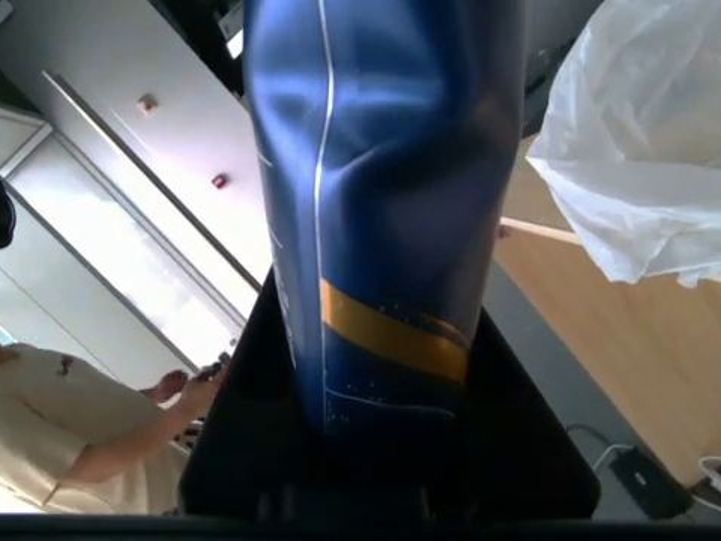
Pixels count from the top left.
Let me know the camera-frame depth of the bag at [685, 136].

Seen from the camera, the bag at [685, 136] lies at a depth of 47.0 cm.

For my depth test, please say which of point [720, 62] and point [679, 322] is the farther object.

Between point [720, 62] and point [679, 322], the more distant from the lens is point [679, 322].

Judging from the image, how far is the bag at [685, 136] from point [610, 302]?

The distance separating the bag at [685, 136] and point [610, 302] is roughly 78.0 cm.

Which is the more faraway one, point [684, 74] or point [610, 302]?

Measured from the camera, the farther of point [684, 74] and point [610, 302] is point [610, 302].

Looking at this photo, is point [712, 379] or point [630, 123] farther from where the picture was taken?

Of point [712, 379] and point [630, 123], the more distant from the viewpoint is point [712, 379].

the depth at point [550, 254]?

The estimated depth of point [550, 254] from the camera is 112.9 cm.

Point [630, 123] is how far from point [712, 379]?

The actual distance between point [712, 379] and point [630, 123] is close to 107.7 cm.

